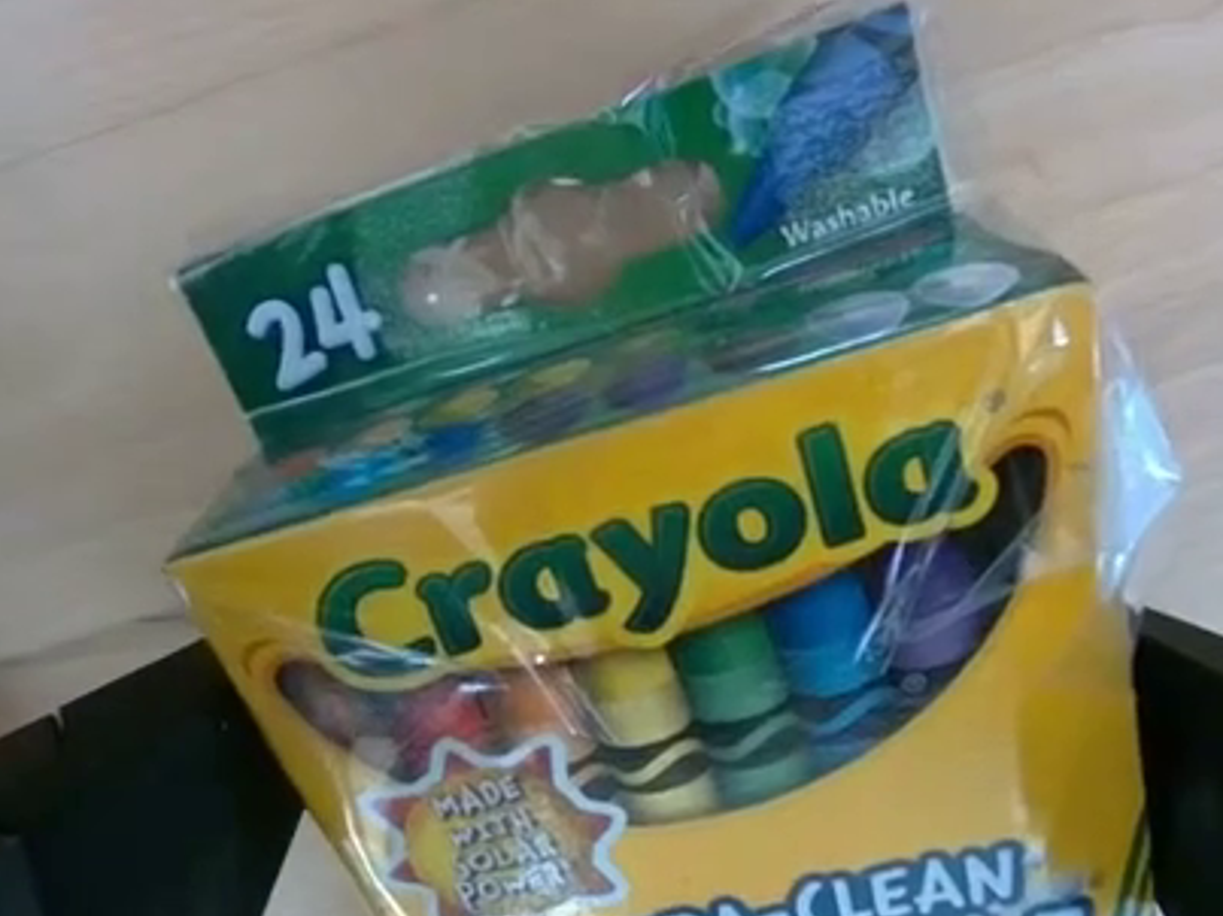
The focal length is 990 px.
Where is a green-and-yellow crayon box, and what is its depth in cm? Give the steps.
Pixel: (650, 565)
Edge pixels: (200, 526), (1128, 500)
Size in the image = sqrt((1128 - 200)^2 + (526 - 500)^2) = 928 px
Physical size ≈ 7.4 cm
Depth = focal length * physical size / size in the image = 990 * 7.4 / 928 = 7.9 cm
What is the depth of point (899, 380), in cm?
6.9
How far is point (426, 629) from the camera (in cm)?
7.8
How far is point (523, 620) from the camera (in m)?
0.077
